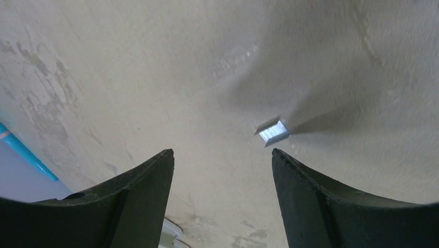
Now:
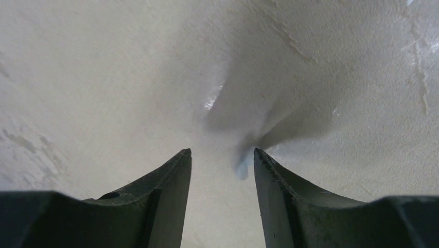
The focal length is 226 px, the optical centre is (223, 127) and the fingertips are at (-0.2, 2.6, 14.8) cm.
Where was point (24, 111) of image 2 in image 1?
[45, 30]
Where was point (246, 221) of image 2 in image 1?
[244, 194]
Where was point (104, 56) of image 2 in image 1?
out of view
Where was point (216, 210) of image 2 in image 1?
[219, 177]
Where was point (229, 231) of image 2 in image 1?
[224, 198]
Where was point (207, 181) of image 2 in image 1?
[219, 149]
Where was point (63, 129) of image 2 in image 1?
[84, 60]
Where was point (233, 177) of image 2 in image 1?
[247, 151]
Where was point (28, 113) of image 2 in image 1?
[50, 33]
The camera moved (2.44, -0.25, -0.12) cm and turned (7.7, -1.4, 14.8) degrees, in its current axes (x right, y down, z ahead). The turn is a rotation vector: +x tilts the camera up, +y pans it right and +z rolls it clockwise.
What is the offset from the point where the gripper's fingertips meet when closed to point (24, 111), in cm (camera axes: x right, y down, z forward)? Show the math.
Match in image 1: (45, 30)
Lens distortion: too large to triangulate
Estimated depth ≈ 23.3 cm
Right of the camera ≈ -21.0 cm
Down from the camera ≈ -1.6 cm
Offset = (right, down, depth) - fingertips = (-21.0, -1.6, 23.3) - (-0.2, 2.6, 14.8) = (-20.8, -4.2, 8.5) cm
Between the fingers? no
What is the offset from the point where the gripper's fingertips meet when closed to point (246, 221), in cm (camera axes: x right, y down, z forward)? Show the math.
Match in image 1: (244, 194)
Lens distortion: small
Corrected for the turn = (244, 194) rotated by (-7.7, 1.4, -14.8) degrees = (272, 220)
Disparity in x = 272 - 246 = 26 px
Pixels from centre = 272 - 223 = 49 px
Depth = (focal length · move right - pixels from centre · move ahead) / disparity = (226 · 2.44 - 49 · (-0.12)) / 26 = (551.44 - (-5.88)) / 26 = 557.32 / 26 = 21.4 cm
Right of the camera ≈ 2.2 cm
Down from the camera ≈ 9.1 cm
Offset = (right, down, depth) - fingertips = (2.2, 9.1, 21.4) - (-0.2, 2.6, 14.8) = (2.4, 6.5, 6.6) cm
Between the fingers? no
